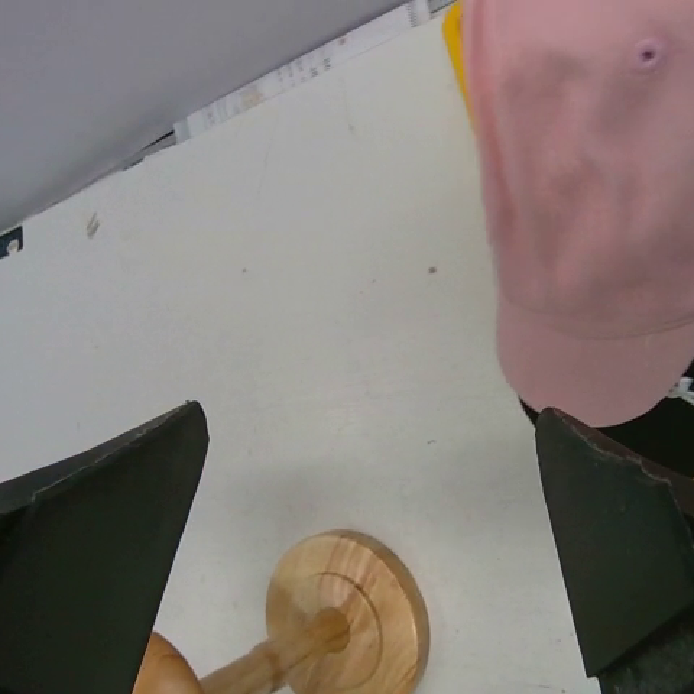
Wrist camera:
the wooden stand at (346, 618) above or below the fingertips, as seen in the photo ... Below
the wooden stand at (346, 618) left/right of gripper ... Left
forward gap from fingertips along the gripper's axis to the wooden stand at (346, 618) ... 4.3 cm
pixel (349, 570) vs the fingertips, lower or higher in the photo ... Lower
